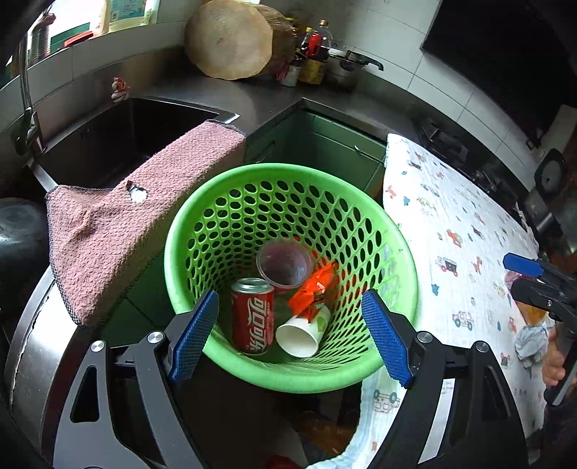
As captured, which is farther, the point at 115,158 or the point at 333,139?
the point at 333,139

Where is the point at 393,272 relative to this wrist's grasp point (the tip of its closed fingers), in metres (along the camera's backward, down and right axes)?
(-0.124, 0.015, 0.129)

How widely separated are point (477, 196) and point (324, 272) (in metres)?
0.578

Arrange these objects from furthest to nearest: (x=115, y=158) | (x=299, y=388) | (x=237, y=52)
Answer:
1. (x=237, y=52)
2. (x=115, y=158)
3. (x=299, y=388)

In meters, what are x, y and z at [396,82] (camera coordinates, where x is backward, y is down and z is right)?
(-0.844, -0.762, 0.537)

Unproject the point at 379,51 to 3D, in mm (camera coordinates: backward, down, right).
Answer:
(-755, -893, 440)

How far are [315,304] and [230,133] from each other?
0.326 metres

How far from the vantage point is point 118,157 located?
1.518 ft

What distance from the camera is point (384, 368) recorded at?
0.208m

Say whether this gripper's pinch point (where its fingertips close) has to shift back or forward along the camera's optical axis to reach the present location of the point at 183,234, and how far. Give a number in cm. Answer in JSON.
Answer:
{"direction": "forward", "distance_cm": 6.8}

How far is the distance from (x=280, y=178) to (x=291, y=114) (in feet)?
1.307

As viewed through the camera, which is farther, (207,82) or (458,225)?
(207,82)

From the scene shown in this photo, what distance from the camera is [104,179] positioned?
43.5 centimetres

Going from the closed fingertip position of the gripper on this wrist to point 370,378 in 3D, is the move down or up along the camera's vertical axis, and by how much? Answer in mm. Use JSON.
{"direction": "down", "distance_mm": 148}

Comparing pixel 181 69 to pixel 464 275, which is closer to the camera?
pixel 464 275

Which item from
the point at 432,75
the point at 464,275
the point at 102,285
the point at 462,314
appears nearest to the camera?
the point at 102,285

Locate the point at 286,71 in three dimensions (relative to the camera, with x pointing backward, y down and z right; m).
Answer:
(-0.576, -0.515, -0.014)

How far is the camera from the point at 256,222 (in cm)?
34.1

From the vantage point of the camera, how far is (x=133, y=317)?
0.754 feet

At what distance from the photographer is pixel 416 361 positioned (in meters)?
0.062

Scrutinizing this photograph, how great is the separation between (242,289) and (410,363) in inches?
10.54

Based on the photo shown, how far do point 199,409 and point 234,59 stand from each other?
3.777 feet

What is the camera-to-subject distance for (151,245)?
22.5 centimetres

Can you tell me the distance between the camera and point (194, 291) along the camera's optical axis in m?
0.215

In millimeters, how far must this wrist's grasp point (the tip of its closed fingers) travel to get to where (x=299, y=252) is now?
253

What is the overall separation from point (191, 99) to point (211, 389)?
0.879m

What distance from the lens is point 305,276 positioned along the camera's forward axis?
350 mm
